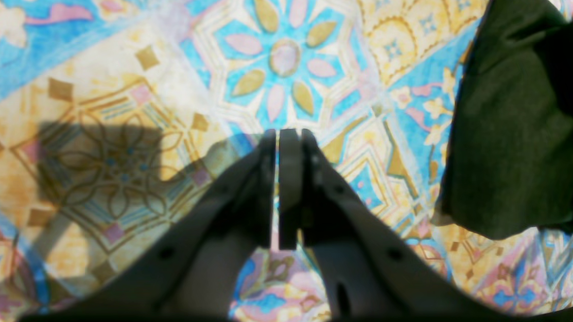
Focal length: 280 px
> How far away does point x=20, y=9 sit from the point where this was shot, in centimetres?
10.1
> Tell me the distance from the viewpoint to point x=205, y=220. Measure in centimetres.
7.2
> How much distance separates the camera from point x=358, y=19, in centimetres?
14.7
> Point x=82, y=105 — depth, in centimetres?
11.2
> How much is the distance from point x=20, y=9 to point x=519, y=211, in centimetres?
27.8
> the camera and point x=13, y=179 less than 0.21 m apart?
Yes
